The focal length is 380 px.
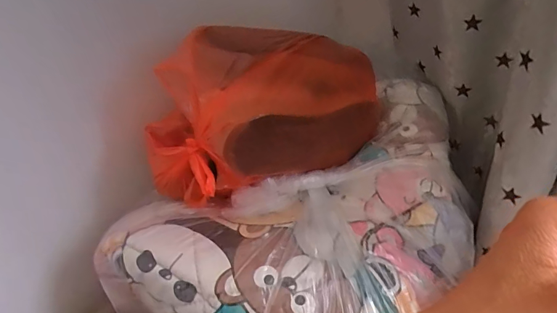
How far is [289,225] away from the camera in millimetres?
407

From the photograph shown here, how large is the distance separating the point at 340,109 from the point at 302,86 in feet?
0.17

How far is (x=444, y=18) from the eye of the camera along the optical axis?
0.49 metres

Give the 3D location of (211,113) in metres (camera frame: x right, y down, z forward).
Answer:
(-0.068, -0.044, 0.386)

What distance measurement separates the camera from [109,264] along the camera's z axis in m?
0.42

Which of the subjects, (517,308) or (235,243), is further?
(235,243)

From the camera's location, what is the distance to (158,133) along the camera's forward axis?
1.384ft

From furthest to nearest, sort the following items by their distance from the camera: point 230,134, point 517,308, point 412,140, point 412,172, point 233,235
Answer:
point 412,140
point 412,172
point 233,235
point 230,134
point 517,308

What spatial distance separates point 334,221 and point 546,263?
0.27 metres

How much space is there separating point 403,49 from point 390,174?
253 mm

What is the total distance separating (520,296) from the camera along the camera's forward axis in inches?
5.62

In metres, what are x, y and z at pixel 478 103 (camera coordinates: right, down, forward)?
(0.277, -0.074, 0.528)

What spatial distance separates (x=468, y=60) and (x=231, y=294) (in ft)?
1.35

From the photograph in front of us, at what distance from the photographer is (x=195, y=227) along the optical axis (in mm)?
409

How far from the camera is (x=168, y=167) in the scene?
0.42 metres

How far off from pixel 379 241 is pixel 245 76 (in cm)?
22.3

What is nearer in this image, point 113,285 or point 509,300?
point 509,300

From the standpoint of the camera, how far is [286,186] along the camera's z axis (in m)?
0.43

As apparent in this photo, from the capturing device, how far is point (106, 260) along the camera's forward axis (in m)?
0.42

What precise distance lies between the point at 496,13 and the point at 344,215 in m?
0.31

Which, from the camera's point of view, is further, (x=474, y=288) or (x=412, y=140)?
(x=412, y=140)

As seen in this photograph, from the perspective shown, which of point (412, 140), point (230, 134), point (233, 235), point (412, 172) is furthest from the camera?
point (412, 140)

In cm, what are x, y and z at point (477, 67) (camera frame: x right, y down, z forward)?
(26.0, -11.7, 49.8)
